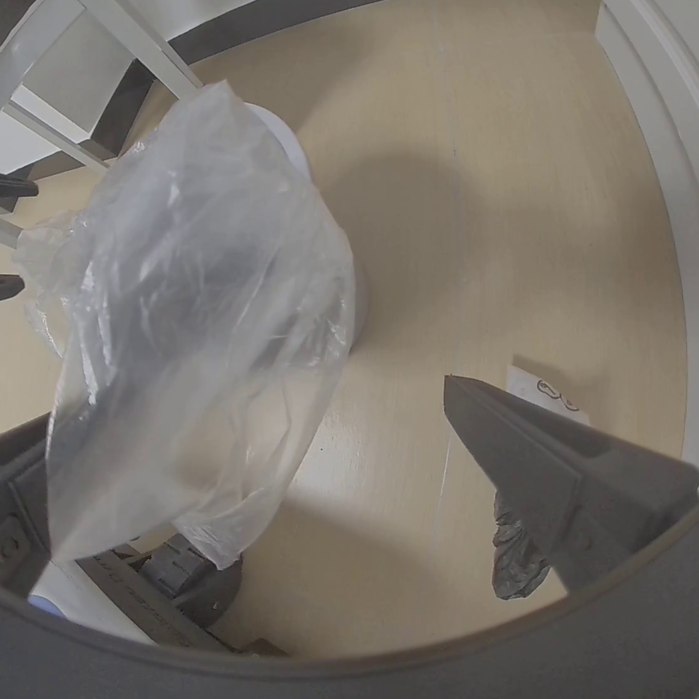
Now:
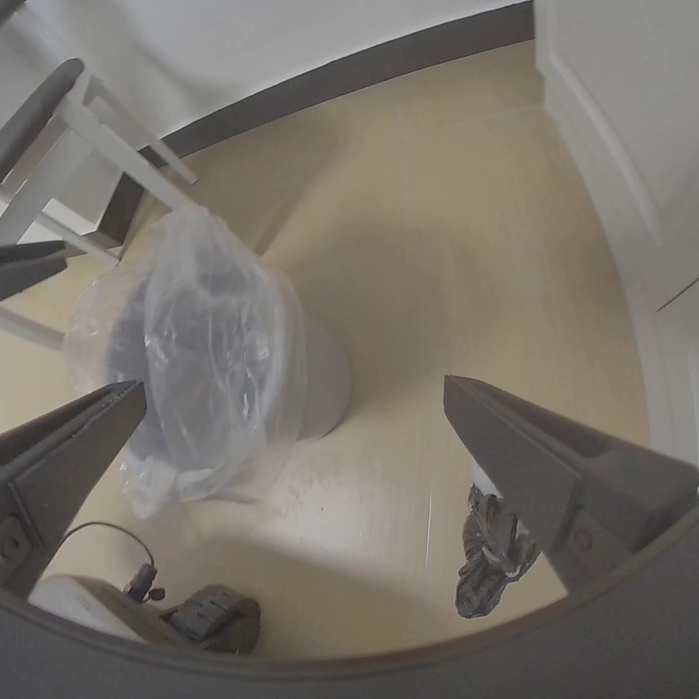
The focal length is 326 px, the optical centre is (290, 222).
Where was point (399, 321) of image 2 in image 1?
[426, 242]
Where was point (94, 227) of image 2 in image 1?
[87, 135]
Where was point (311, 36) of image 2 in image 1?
out of view
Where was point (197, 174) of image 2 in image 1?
[203, 81]
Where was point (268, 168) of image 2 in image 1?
[282, 74]
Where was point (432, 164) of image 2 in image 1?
[471, 77]
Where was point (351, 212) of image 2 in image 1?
[375, 120]
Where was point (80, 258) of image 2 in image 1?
[70, 173]
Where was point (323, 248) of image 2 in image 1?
[340, 157]
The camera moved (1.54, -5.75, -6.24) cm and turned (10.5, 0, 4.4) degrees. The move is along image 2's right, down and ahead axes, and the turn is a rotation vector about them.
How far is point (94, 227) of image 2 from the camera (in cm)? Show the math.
Match in image 1: (87, 135)
Lens distortion: too large to triangulate
Estimated depth ≈ 83.2 cm
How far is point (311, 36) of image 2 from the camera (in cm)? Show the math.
Match in image 1: out of view, so can't triangulate
Estimated depth ≈ 63.7 cm
